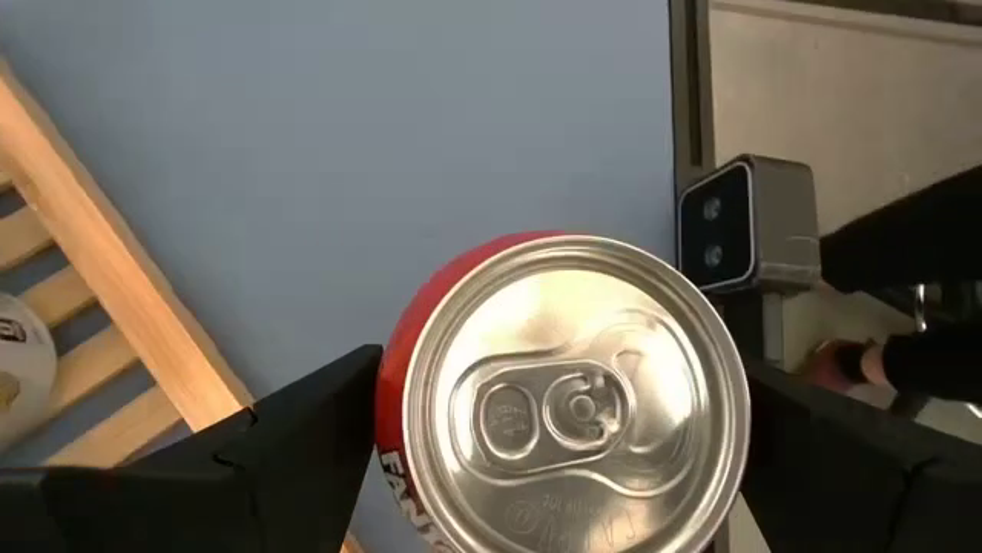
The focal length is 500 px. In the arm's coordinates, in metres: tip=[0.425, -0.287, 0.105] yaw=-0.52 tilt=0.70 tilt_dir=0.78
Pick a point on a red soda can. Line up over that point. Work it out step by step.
Red soda can: at (568, 407)
Spot straight below the gripper: (541, 368)
Error right in the picture ≈ -0.004 m
Error up in the picture ≈ -0.011 m
Picture right, in the arm's axes = (cos(yaw), sin(yaw)) = (cos(-0.52), sin(-0.52)) = (0.868, -0.497)
Picture up, in the arm's axes = (-sin(yaw), cos(yaw)) = (0.497, 0.868)
Move = error right * picture right + error up * picture up = -0.004 * (0.868, -0.497) + (-0.011) * (0.497, 0.868) = (-0.009, -0.008) m
Goal = tip + move = (0.425, -0.287) + (-0.009, -0.008) = (0.416, -0.295) m
Length of the move = sqrt((-0.009)^2 + (-0.008)^2) = 0.012 m
Lined up before the move (within 0.02 m)? 0.012 < 0.02, so yes
